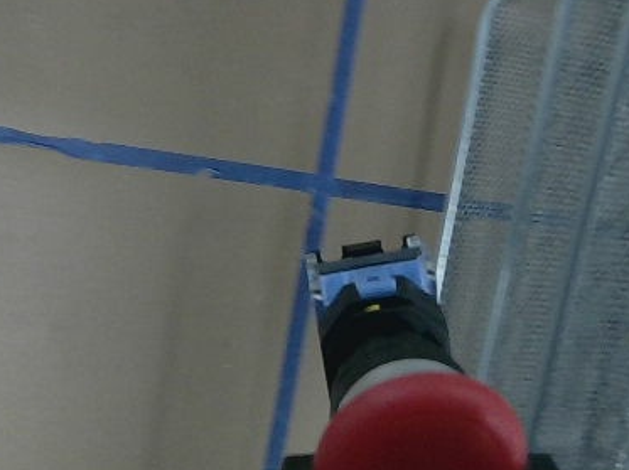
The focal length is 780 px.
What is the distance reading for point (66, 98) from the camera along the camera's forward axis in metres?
0.388

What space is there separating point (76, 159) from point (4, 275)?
68mm

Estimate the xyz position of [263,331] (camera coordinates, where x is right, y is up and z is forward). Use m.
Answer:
(-0.027, -0.051, 0.422)

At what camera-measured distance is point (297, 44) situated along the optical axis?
0.399m

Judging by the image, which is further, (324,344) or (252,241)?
(252,241)

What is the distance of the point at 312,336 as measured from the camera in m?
0.427

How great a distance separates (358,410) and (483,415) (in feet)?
0.074

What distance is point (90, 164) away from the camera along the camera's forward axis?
0.394m

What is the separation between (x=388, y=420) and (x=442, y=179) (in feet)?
0.965

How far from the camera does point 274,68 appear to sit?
399mm

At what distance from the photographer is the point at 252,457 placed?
43.2cm

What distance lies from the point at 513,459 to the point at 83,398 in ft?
1.036

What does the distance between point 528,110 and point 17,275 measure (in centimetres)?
27.5

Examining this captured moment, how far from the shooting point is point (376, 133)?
0.413m

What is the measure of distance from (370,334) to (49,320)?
261mm

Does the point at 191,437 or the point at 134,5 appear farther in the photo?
the point at 191,437

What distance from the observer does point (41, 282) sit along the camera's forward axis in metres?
0.401

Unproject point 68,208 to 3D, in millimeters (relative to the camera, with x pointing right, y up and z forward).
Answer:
(-122, 13, 396)

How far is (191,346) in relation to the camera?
417mm

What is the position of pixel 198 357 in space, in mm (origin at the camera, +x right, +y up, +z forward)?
(-61, -65, 419)

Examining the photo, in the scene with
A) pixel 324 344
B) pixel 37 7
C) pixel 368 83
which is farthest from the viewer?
pixel 368 83

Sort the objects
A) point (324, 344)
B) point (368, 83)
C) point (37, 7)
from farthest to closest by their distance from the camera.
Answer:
point (368, 83) > point (37, 7) > point (324, 344)

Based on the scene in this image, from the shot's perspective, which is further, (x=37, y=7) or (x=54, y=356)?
(x=54, y=356)
